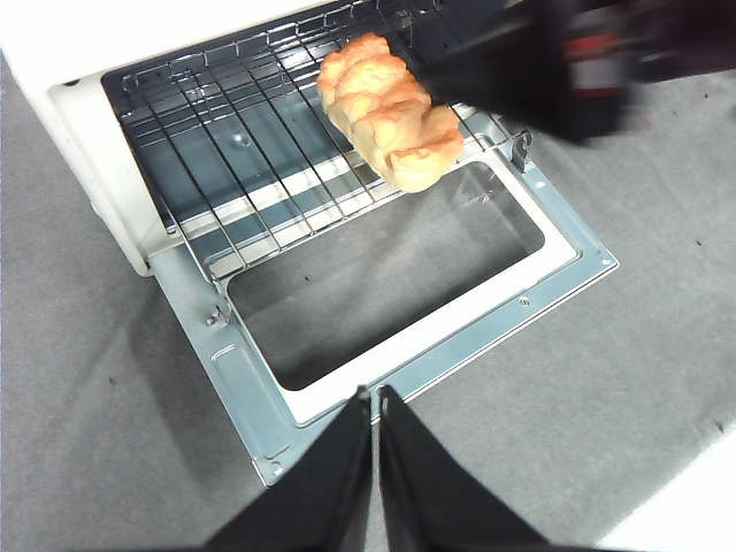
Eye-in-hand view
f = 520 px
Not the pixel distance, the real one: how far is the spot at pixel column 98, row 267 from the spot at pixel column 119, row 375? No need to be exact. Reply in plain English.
That's roughly 3 inches.
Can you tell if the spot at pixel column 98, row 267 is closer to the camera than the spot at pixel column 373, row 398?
no
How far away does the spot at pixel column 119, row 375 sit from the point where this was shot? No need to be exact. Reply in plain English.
That's 14 inches.
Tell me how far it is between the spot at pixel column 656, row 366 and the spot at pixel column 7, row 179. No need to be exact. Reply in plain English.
Close to 20 inches.
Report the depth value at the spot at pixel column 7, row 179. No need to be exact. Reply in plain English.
Roughly 15 inches.
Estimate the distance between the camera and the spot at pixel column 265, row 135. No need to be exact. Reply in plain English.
About 16 inches from the camera.
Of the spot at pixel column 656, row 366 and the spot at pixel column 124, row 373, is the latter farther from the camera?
no
